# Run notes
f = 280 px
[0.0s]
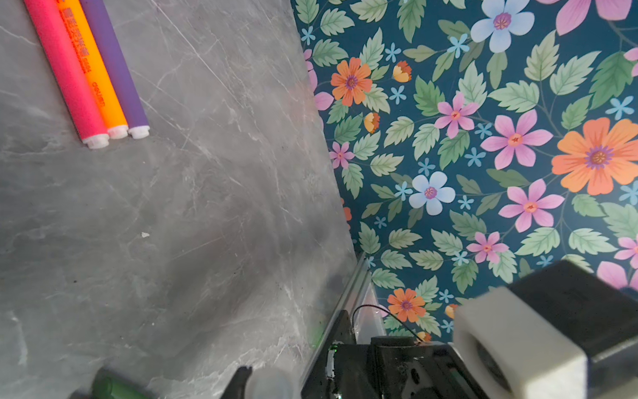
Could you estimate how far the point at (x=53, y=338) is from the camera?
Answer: 0.143 m
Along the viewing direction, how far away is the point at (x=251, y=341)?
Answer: 0.283 m
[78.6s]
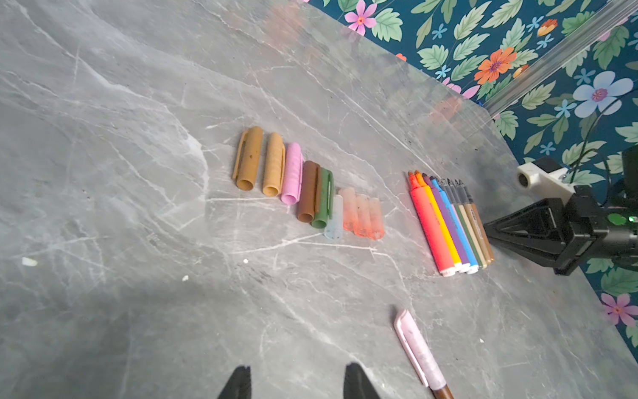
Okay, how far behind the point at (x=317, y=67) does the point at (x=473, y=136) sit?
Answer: 0.230 m
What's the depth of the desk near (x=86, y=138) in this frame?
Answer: 0.167 m
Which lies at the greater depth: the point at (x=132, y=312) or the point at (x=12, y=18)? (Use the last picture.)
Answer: the point at (x=12, y=18)
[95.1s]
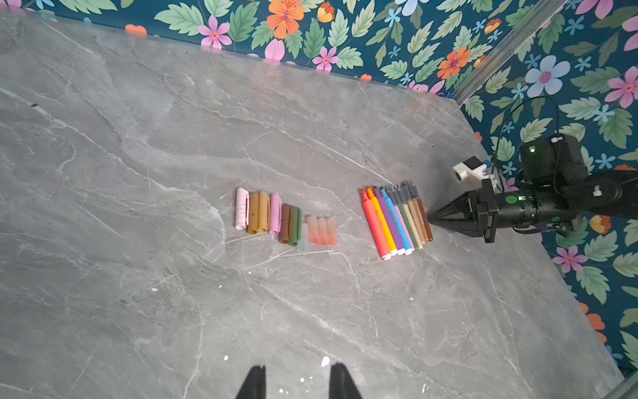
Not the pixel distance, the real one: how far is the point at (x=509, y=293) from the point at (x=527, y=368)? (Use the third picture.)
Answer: 0.123 m
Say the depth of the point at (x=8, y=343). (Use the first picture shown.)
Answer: 0.127 m
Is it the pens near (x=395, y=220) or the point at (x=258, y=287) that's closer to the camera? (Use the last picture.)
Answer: the point at (x=258, y=287)
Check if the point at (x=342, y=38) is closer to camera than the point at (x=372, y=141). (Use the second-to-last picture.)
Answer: no
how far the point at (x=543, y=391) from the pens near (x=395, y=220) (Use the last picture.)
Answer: 0.350 m
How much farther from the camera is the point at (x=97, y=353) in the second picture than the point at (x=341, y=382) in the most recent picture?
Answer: 0.043 m
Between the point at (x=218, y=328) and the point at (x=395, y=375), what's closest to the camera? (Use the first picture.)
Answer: the point at (x=218, y=328)
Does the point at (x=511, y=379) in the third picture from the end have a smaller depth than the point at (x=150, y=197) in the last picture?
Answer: yes
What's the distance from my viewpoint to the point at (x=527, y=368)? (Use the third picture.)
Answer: 0.484 m
